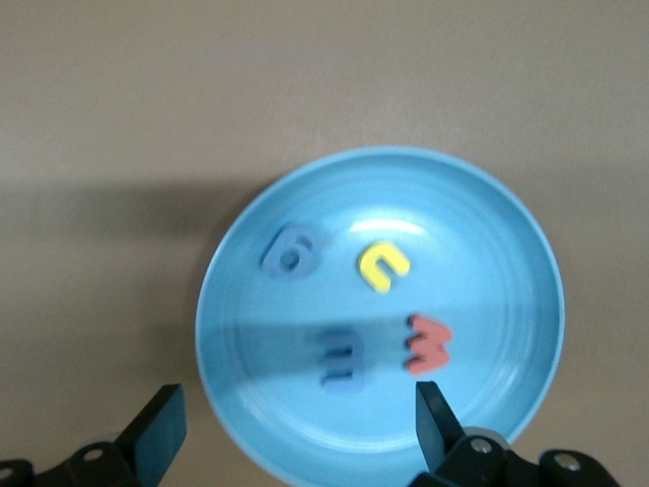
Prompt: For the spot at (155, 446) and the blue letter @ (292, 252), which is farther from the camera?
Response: The blue letter @ (292, 252)

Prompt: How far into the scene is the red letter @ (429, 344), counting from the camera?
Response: 8.8in

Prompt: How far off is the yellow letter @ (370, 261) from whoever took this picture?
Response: 8.4in

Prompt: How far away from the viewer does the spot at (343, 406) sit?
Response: 9.1in

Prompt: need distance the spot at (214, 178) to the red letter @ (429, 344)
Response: 6.0in

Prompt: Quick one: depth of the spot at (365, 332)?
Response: 8.9in

